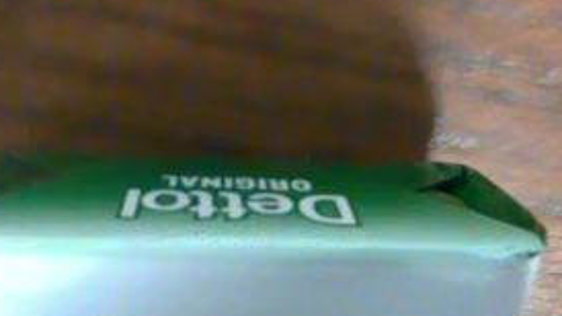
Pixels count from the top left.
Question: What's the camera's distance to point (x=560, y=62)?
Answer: About 8.5 centimetres

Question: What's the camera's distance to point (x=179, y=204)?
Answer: About 6.1 centimetres

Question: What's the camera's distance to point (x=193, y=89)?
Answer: About 7.9 centimetres

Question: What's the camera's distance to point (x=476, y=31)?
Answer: About 8.2 centimetres

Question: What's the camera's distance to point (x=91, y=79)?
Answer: About 7.6 centimetres

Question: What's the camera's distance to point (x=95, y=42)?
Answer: About 7.5 centimetres

